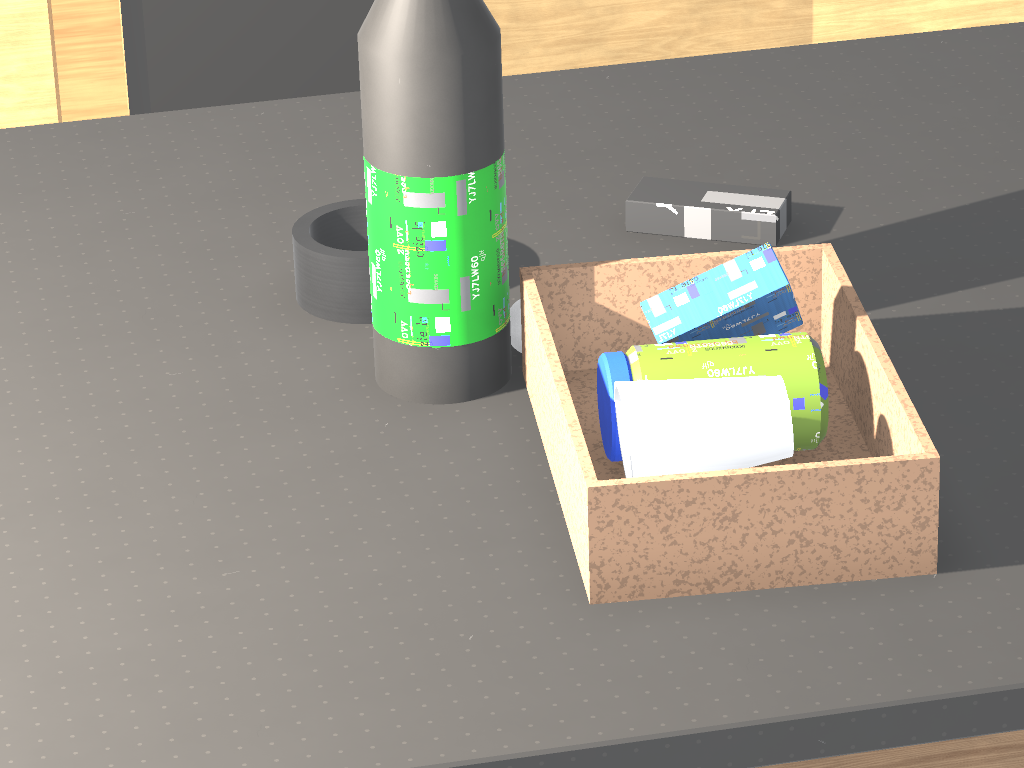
1. Give me a length estimate for the box at (727,302).
End to end, the box at (727,302) spans about 0.09 meters.
2. What's the z-distance of the cup from the camera?
Seen from the camera, the cup lies at a depth of 2.02 meters.
3. Estimate the distance from the camera to the box at (727,302).
The distance from the camera to the box at (727,302) comes out to 2.11 meters.
